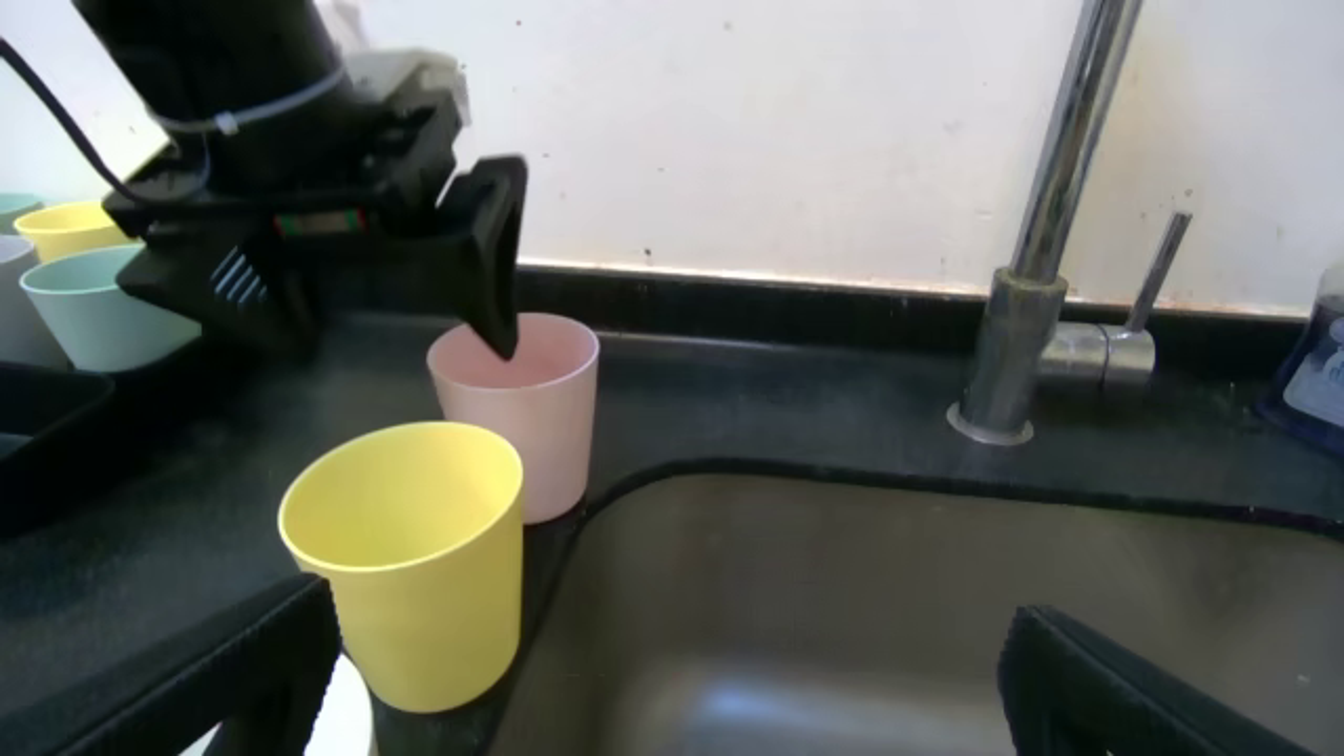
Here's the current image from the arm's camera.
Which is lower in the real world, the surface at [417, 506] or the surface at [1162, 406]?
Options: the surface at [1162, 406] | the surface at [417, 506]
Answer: the surface at [1162, 406]
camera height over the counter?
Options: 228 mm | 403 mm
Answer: 228 mm
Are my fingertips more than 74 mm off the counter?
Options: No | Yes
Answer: Yes
